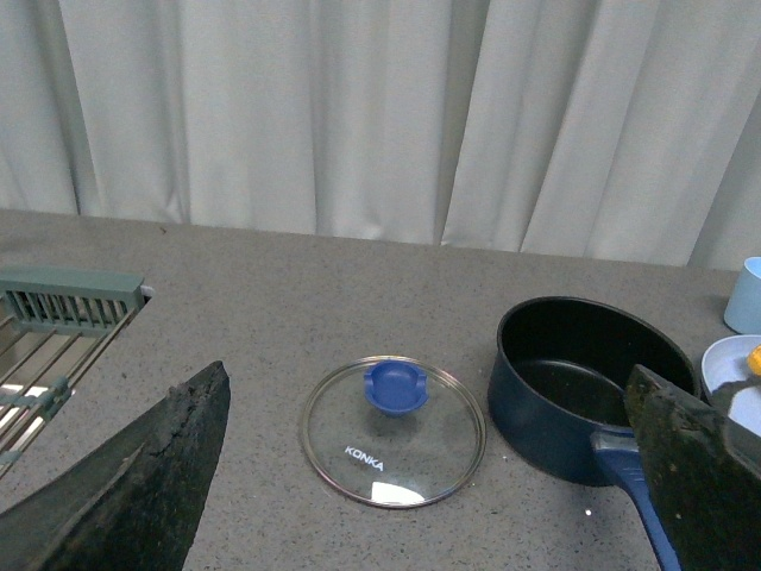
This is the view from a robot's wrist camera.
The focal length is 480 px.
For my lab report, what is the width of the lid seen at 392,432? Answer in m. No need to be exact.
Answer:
The width of the lid seen at 392,432 is 0.17 metres.
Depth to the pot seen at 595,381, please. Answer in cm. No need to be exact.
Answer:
The estimated depth of the pot seen at 595,381 from the camera is 50 centimetres.
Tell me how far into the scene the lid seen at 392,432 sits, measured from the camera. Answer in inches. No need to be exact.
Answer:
The depth of the lid seen at 392,432 is 17 inches.
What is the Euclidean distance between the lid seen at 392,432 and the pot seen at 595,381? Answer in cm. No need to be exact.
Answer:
In the real scene, the lid seen at 392,432 and the pot seen at 595,381 are separated by 23 centimetres, point to point.
